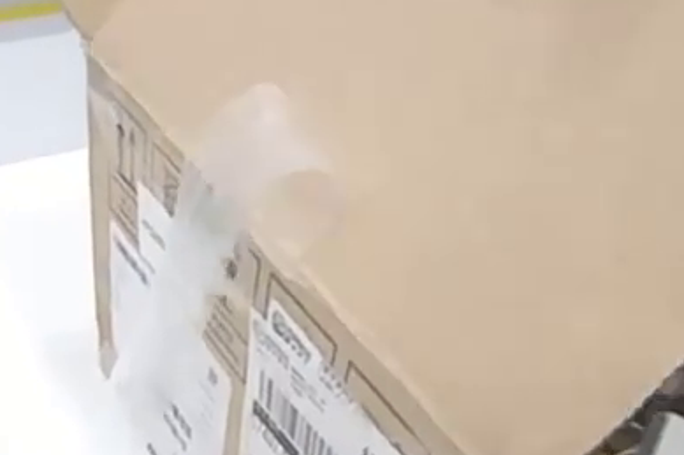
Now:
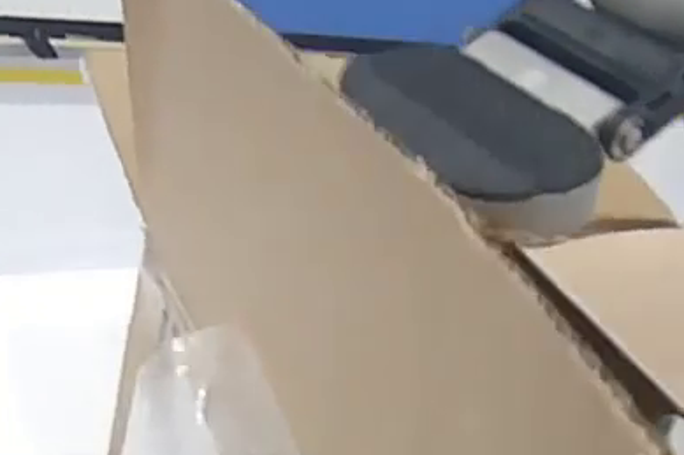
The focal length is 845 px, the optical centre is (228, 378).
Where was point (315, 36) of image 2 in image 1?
out of view
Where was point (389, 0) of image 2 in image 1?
out of view
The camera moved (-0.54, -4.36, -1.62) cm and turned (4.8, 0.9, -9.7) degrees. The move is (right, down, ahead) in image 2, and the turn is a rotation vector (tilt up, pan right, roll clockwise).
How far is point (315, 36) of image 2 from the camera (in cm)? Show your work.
Match in image 1: out of view, so can't triangulate
Depth by eye ~ 277.0 cm
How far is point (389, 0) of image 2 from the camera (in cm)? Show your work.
Match in image 1: out of view, so can't triangulate
Depth by eye ~ 278.4 cm
